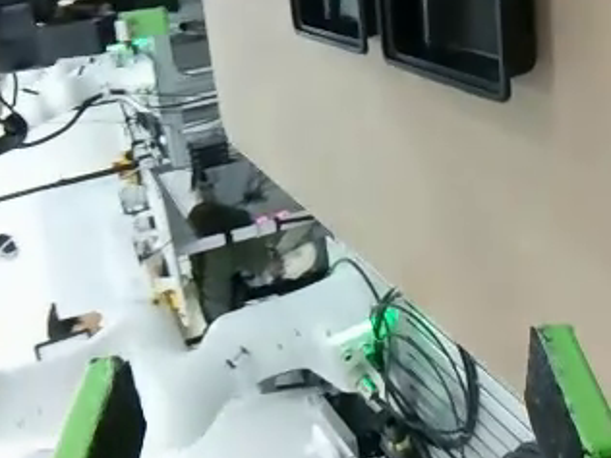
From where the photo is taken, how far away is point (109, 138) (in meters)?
2.957

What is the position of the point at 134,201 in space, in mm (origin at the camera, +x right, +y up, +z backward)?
(-689, 102, -2762)

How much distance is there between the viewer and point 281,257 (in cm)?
324.6

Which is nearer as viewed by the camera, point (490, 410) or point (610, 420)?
point (610, 420)

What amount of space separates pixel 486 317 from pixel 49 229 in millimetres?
2474

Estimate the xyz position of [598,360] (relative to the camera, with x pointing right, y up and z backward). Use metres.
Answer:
(0.167, -0.078, -0.374)

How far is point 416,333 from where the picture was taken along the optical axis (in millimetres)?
951

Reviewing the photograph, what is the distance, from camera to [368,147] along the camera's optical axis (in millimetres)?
593

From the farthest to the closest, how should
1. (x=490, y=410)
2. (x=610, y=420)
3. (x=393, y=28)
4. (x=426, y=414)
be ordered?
1. (x=426, y=414)
2. (x=490, y=410)
3. (x=393, y=28)
4. (x=610, y=420)

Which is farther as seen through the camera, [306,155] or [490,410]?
[490,410]

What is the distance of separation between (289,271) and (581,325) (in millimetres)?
2920

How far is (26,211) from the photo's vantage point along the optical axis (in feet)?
8.864

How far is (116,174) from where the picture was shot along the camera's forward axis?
281.2cm

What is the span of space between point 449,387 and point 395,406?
0.142 m

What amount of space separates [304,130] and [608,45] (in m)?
0.455

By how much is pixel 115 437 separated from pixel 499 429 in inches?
30.32

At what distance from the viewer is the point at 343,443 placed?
122.6cm

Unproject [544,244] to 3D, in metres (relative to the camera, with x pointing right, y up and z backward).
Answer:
(0.141, -0.010, -0.398)

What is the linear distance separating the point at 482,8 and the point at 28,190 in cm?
263.8

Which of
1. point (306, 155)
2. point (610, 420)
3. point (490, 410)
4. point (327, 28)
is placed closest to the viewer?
point (610, 420)

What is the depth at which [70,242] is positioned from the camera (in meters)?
2.649

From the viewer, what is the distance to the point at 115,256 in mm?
2639
